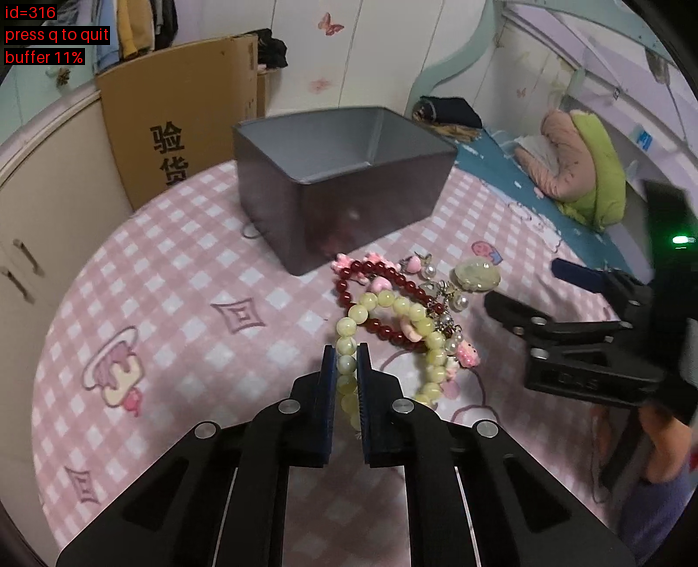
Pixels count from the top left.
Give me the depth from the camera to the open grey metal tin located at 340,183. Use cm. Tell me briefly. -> Close to 12.8cm.
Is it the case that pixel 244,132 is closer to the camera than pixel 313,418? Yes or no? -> No
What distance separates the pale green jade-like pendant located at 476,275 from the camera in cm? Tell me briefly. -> I'd say 18.2cm.
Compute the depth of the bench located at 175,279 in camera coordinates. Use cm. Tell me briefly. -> Estimated at 15.1cm.
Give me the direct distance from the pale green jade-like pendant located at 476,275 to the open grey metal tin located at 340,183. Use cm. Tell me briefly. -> Just about 12.1cm.
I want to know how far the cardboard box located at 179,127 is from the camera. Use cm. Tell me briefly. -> Approximately 54.6cm.
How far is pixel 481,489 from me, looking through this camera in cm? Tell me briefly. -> 4.6cm.
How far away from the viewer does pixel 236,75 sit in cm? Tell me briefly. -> 48.1cm.
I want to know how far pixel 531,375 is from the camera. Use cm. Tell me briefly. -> The camera is 10.3cm from pixel 531,375.
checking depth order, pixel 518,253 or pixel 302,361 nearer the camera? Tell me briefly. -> Closer: pixel 302,361
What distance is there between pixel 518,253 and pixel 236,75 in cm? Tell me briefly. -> Roughly 72.6cm.
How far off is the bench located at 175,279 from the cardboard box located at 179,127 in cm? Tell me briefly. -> The distance is about 69.5cm.
